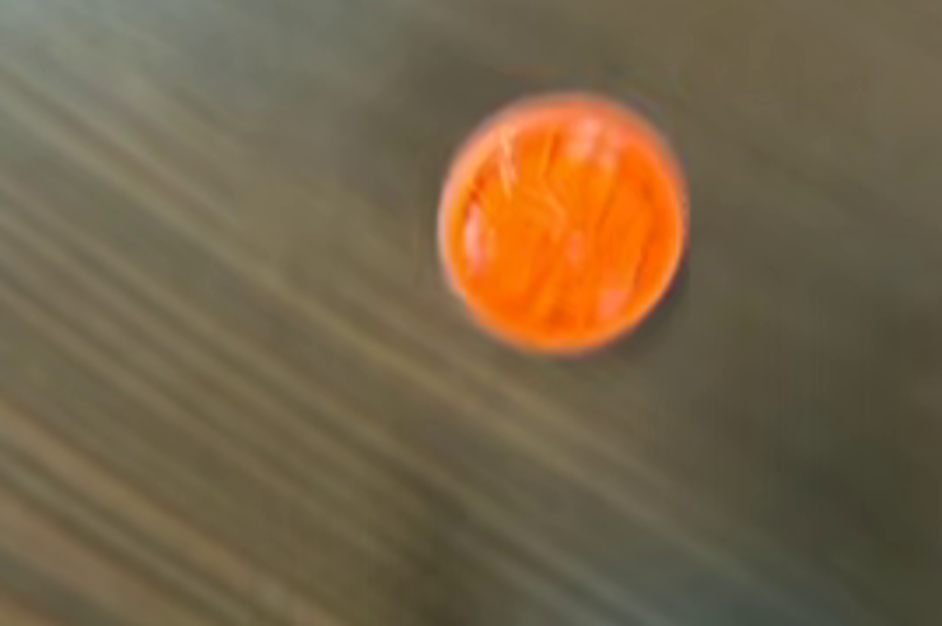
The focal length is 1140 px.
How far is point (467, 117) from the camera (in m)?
0.255
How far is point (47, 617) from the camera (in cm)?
27.2
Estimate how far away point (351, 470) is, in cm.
26.9
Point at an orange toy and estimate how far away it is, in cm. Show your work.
Position in the image: (562, 229)
Opposite edges: (562, 96), (562, 351)
Span in pixels = 351 - 96 = 255 px
Actual span: about 5.4 cm
Depth = focal length * actual span / span in pixels = 1140 * 5.4 / 255 = 24.1 cm
